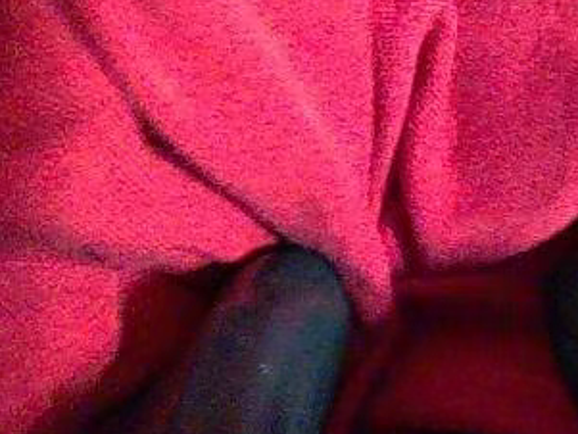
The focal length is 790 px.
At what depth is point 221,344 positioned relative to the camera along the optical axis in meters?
0.077

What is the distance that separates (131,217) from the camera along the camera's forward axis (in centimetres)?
7.7

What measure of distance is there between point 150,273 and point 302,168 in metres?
0.019

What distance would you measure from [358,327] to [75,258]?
0.119 ft

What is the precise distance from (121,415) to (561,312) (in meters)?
0.051

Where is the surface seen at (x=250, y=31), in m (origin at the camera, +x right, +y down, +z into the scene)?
(-0.003, -0.017, 0.074)

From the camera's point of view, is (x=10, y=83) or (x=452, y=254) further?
(x=452, y=254)

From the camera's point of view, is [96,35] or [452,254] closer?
[96,35]

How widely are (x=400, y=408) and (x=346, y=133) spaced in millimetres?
34

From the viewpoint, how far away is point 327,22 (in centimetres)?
8.3

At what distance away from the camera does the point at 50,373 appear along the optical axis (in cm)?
7.8

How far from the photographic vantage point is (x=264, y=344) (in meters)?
0.077

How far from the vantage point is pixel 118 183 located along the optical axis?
76 millimetres

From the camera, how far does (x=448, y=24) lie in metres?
0.092

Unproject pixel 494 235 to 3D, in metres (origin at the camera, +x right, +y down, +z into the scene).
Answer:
(0.026, 0.002, 0.095)

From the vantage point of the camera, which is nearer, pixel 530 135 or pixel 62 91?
pixel 62 91

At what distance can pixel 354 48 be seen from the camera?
0.085 meters

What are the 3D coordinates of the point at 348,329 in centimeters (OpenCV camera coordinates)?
(0.7, 1.3, 9.4)

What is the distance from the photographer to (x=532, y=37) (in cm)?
9.1
